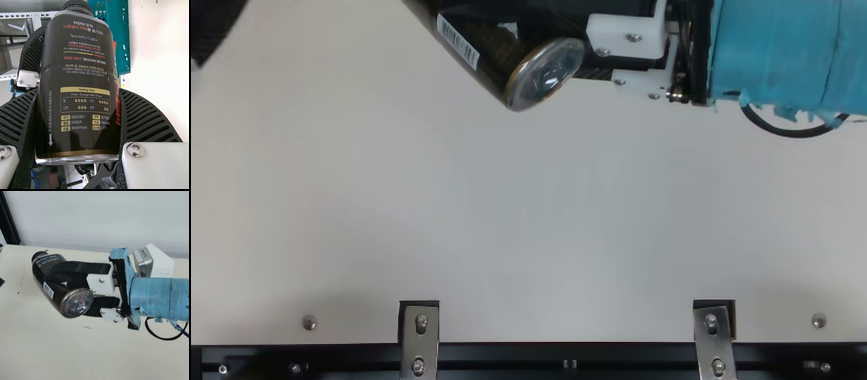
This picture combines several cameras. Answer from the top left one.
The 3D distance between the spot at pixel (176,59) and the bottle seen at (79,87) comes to 32.4 cm.
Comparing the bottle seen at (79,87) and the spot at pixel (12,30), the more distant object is the spot at pixel (12,30).
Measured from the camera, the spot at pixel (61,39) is 10.4 cm away.
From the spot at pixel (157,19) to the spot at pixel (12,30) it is 120.1 cm.
